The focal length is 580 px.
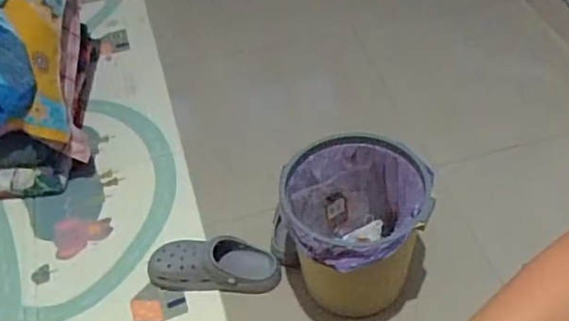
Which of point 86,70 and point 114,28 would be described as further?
point 114,28

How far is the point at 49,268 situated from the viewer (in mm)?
1255

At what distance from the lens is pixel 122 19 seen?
182.7cm

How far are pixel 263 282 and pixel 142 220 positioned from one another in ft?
1.029

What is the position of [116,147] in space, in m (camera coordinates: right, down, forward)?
(-0.393, -0.024, 1.463)

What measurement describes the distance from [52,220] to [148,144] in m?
0.284

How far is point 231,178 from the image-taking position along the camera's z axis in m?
1.777

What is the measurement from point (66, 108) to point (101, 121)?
169 millimetres

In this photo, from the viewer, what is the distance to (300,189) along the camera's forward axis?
105.2cm

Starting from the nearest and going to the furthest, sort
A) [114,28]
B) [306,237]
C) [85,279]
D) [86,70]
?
[306,237]
[85,279]
[86,70]
[114,28]

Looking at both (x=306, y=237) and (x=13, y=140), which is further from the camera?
(x=13, y=140)

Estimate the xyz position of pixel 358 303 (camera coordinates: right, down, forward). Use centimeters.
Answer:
(14.6, 28.2, 111.3)

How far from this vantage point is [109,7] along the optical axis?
1.890m

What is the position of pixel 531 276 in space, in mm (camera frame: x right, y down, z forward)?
(171, 80, 381)

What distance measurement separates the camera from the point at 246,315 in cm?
134.4

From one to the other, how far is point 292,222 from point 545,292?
0.595 metres

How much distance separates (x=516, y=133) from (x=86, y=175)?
3.388 feet

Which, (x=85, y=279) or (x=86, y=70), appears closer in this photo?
(x=85, y=279)

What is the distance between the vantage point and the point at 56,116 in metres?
1.312

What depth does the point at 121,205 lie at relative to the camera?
1346 mm

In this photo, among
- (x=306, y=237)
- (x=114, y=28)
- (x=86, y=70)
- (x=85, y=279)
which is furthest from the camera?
(x=114, y=28)

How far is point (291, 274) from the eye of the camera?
1.212 metres

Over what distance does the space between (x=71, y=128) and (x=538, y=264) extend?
1151 mm
